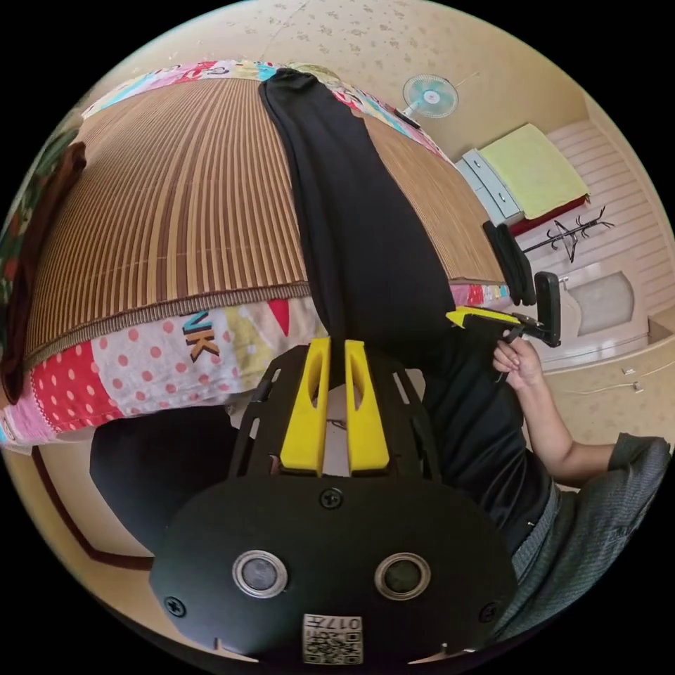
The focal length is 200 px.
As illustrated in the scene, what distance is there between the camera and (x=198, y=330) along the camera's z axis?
11.8cm

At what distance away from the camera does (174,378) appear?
11.3cm

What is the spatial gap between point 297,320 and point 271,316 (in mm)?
21

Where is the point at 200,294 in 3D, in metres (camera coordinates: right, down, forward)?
(-0.096, -0.033, 0.113)

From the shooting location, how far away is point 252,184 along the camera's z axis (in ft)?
0.501

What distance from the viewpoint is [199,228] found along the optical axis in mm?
121

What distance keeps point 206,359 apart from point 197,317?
0.031m

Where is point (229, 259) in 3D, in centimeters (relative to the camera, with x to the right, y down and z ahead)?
(-8.6, -6.5, 13.1)

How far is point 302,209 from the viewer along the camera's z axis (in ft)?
0.552

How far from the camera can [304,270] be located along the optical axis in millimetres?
161

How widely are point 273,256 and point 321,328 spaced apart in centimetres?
7.4

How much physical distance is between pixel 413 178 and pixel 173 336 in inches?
22.03

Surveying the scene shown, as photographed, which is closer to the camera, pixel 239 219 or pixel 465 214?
pixel 239 219

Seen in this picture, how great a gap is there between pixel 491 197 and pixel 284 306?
2.034 metres

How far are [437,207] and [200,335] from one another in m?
0.532

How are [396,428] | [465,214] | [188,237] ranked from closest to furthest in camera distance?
[396,428]
[188,237]
[465,214]

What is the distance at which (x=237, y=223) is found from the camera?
0.456 ft

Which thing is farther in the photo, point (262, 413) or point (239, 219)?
point (239, 219)

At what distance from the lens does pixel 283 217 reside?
16.2 centimetres

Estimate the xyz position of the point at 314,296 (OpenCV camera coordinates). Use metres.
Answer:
(-0.021, -0.039, 0.158)

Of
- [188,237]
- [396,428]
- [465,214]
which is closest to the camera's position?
[396,428]

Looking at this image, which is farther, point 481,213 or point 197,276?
point 481,213

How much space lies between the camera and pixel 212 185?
131mm
